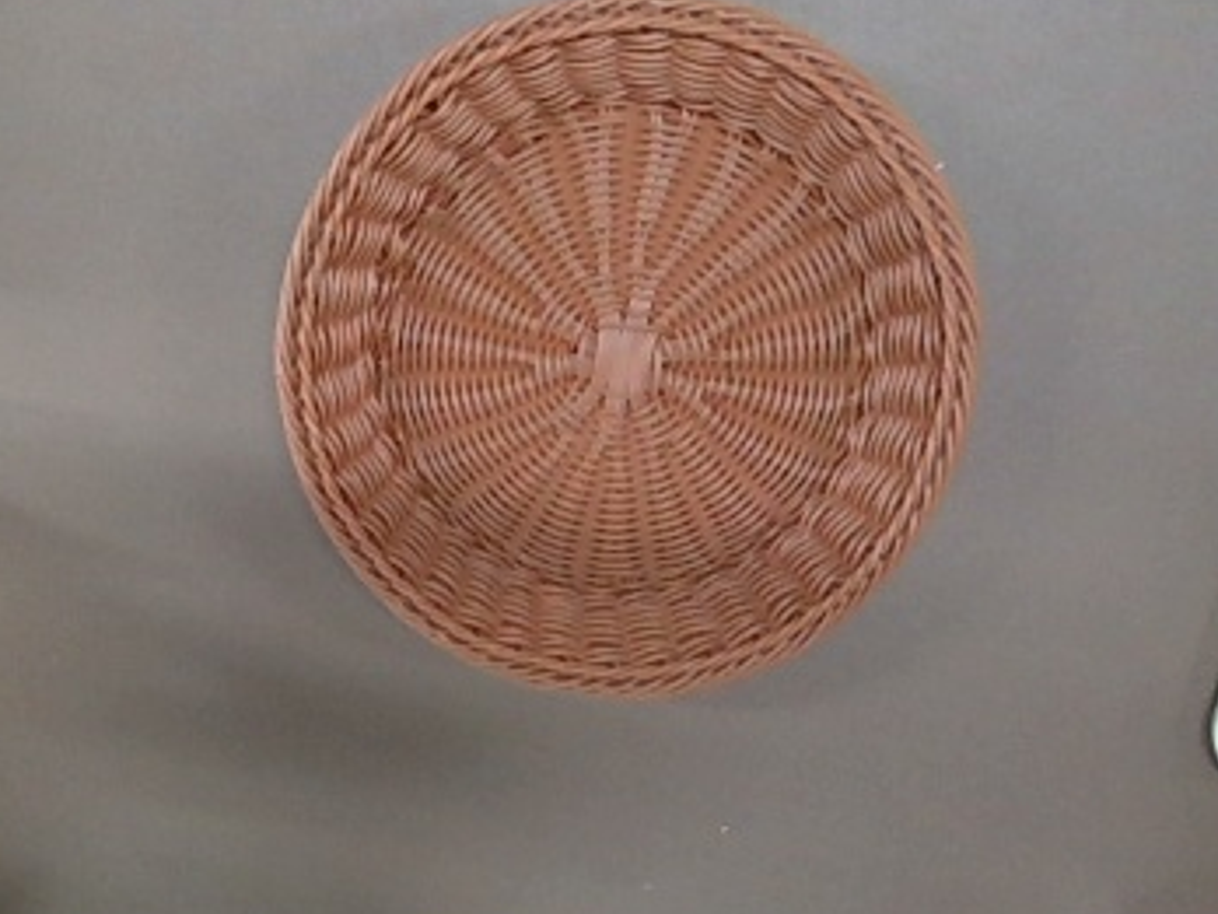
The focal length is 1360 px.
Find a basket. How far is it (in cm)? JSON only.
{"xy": [631, 306], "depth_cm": 60.5}
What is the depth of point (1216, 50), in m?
0.568
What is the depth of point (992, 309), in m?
0.604
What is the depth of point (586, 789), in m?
0.684
